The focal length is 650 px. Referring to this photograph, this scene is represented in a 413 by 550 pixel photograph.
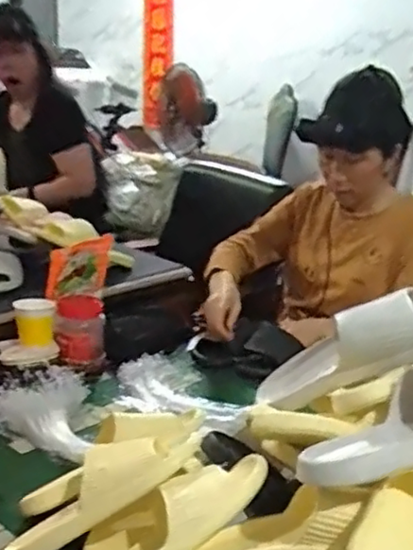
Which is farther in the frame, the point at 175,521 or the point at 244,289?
the point at 244,289

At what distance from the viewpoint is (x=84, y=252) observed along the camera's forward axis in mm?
1184

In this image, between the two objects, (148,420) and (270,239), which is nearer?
(148,420)

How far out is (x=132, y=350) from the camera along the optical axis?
1.289 metres

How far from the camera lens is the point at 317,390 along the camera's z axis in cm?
76.7

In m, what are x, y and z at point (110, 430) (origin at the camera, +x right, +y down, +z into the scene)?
(-0.126, 0.203, 0.827)

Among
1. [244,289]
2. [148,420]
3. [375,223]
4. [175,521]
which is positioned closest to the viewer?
[175,521]

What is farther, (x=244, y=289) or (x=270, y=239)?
(x=244, y=289)

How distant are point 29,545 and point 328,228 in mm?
980

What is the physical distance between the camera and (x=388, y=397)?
26.41 inches

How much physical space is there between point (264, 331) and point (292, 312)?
18.2 centimetres

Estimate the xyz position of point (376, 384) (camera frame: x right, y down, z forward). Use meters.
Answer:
(0.184, 0.118, 0.684)

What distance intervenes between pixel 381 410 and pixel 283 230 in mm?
854

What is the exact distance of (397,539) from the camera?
1.702 feet

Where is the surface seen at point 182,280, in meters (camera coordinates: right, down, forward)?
(-0.052, 0.016, 1.468)

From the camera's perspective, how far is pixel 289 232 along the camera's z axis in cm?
149.1

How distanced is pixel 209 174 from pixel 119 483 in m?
1.543

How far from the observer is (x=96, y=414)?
1.023 metres

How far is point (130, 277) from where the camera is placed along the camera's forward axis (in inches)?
55.39

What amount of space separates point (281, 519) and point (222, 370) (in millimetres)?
572

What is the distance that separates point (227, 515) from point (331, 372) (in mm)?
224

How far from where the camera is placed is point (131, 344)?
128.8cm

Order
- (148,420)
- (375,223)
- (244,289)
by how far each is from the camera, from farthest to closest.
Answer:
(244,289), (375,223), (148,420)
